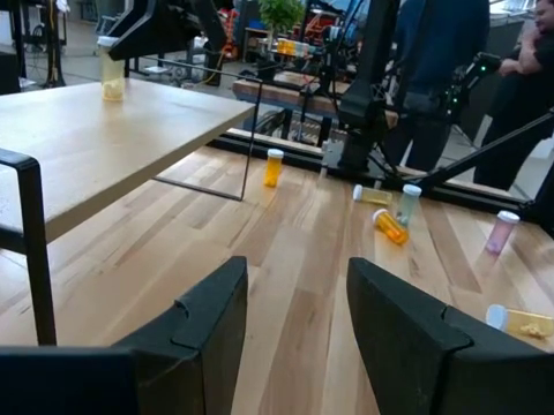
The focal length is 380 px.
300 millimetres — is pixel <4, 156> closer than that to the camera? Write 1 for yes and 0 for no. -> 1
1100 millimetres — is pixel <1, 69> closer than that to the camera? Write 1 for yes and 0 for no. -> 0
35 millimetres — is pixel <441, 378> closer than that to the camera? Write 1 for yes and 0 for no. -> 0
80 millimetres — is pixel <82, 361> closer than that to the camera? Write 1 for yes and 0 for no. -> 1
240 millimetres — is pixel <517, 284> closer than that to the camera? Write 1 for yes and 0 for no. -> 0
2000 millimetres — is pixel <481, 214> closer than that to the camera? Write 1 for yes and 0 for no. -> 1
